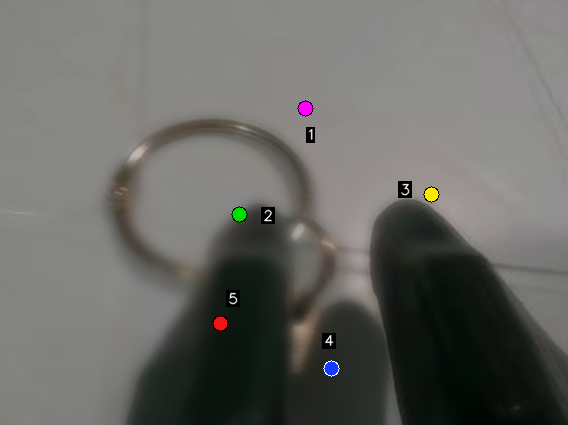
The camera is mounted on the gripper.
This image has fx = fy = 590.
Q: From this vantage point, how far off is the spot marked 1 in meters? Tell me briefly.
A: Close to 0.142 m.
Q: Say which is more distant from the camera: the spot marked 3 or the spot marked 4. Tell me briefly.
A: The spot marked 3 sits farther back.
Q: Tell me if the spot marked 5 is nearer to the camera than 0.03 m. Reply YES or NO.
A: NO
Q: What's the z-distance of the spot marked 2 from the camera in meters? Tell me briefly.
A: I'd estimate 0.118 m.
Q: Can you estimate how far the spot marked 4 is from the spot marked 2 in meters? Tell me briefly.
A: About 0.035 m, straight-line.
